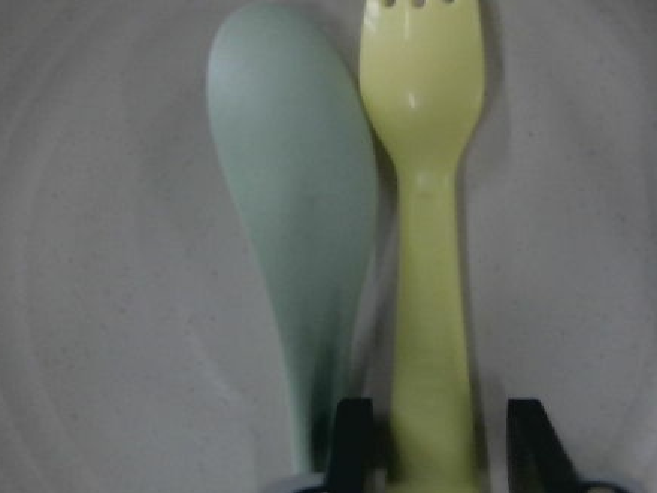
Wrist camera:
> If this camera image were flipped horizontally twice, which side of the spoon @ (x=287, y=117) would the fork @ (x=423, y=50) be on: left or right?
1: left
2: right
2
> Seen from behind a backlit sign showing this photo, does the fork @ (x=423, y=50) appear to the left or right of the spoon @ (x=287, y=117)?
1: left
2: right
1
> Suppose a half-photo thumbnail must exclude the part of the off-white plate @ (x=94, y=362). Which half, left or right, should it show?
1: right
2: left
1
